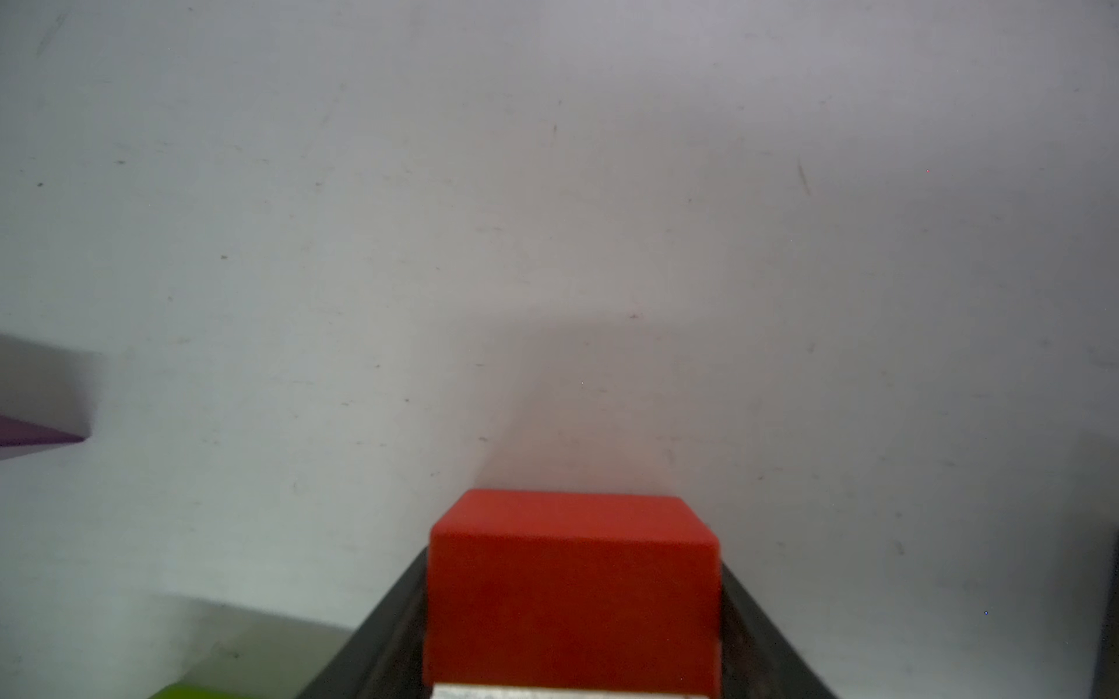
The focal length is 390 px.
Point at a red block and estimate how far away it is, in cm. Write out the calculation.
Location: (573, 586)
Opposite edges: (427, 585), (720, 598)
Span in the image = sqrt((720 - 427)^2 + (598 - 585)^2) = 293 px
Real span: about 5.5 cm
Distance = focal length * real span / span in the image = 390 * 5.5 / 293 = 7.3 cm
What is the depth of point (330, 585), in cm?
10.7
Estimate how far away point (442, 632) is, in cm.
7.2
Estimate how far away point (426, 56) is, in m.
0.12
